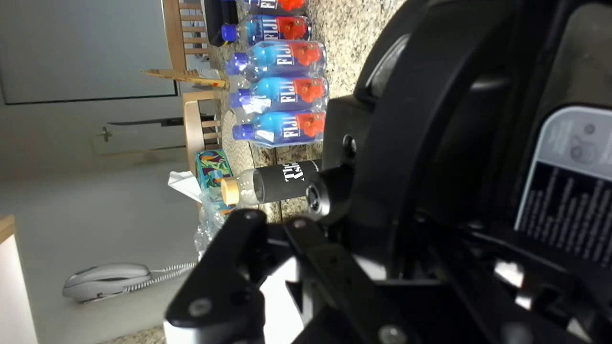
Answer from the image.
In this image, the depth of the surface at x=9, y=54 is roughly 122 in.
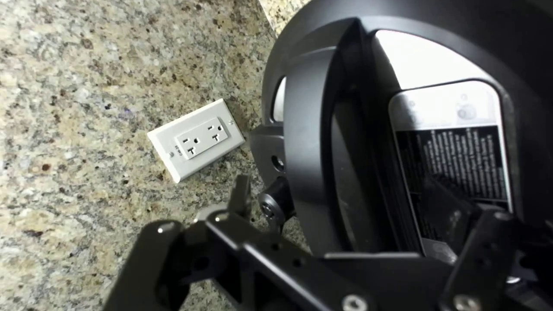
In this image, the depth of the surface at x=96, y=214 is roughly 14 in.
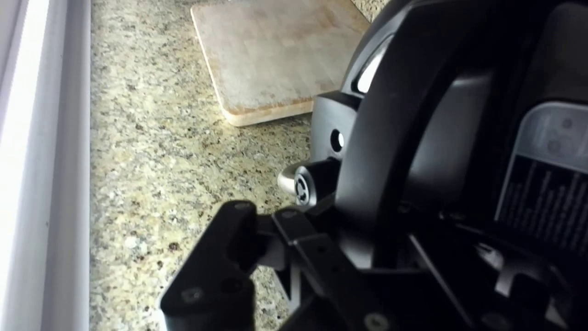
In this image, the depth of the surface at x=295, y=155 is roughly 22 in.
